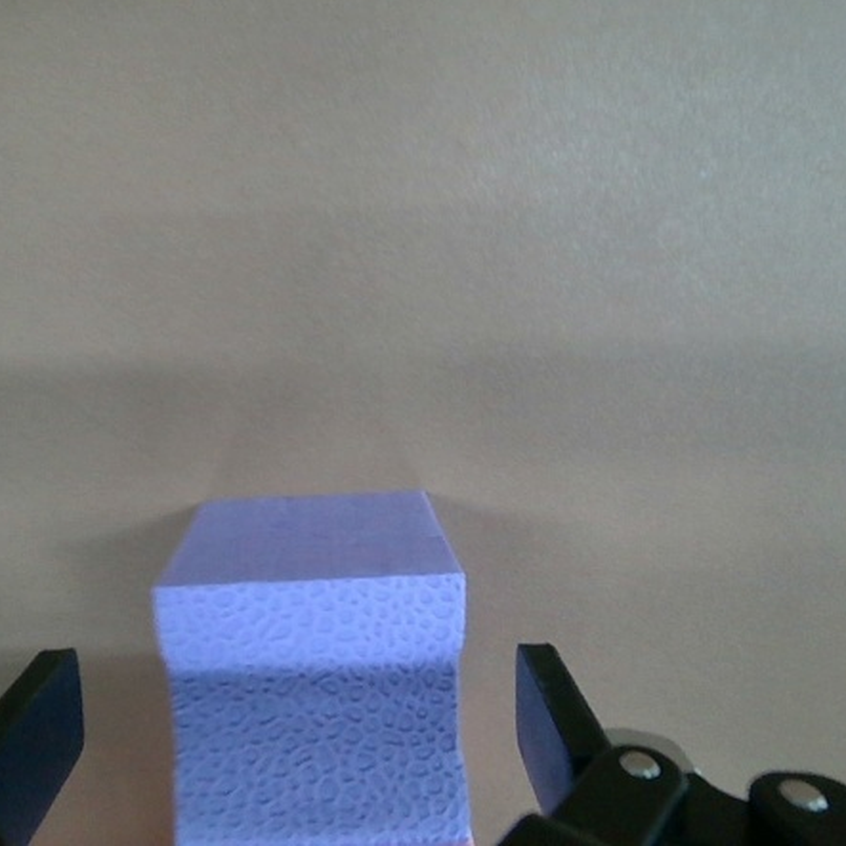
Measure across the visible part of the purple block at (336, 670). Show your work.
Actual size ≈ 5.7 cm
Opposite edges: (170, 675), (457, 668)
Apparent size = √((457 - 170)² + (675 - 668)²) = 287 px
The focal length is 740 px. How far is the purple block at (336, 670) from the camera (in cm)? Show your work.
Depth = focal length × actual size / apparent size = 740 × 5.7 / 287 = 14.7 cm
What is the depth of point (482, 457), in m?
0.201
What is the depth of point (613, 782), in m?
0.100
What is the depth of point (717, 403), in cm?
20.1
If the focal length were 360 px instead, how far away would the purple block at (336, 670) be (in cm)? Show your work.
Depth = focal length × actual size / apparent size = 360 × 5.7 / 287 = 7.1 cm
